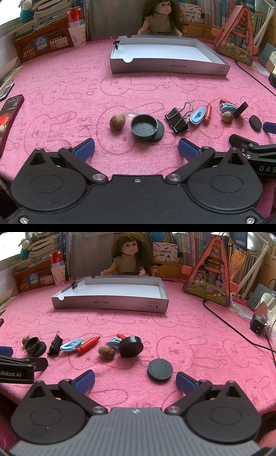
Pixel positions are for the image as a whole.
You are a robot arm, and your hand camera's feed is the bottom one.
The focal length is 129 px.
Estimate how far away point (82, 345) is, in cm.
18.5
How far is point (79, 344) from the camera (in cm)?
18.7
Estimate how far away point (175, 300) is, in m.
0.359
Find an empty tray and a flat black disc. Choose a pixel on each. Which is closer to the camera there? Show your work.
Empty tray: at (110, 304), depth ≈ 28.3 cm
Flat black disc: at (160, 369), depth ≈ 16.1 cm
Depths: 16.1 < 28.3
Answer: flat black disc
